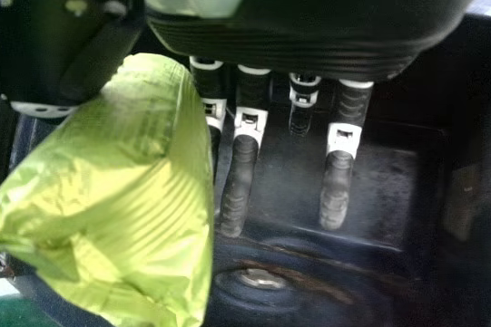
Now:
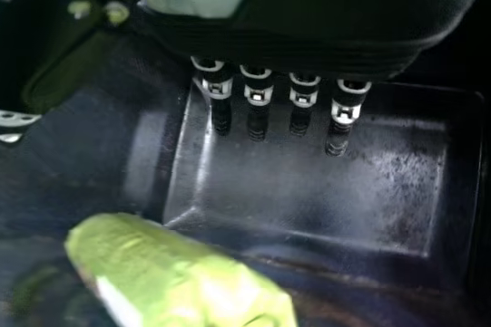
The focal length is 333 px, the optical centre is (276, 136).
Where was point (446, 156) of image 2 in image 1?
[415, 176]
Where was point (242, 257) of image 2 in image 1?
[261, 246]
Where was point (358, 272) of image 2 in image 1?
[347, 260]
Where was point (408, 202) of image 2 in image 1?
[386, 209]
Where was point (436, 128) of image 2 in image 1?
[409, 154]
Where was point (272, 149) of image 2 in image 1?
[285, 165]
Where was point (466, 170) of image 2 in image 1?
[429, 189]
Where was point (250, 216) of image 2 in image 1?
[268, 215]
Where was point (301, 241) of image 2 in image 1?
[305, 235]
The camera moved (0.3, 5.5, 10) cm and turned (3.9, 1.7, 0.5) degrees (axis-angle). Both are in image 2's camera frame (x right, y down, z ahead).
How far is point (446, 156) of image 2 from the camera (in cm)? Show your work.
Match in image 1: (415, 176)
Lens distortion: too large to triangulate
Depth ≈ 28.1 cm
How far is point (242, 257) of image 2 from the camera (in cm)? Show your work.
Match in image 1: (261, 246)
Lens distortion: too large to triangulate
Depth ≈ 30.3 cm
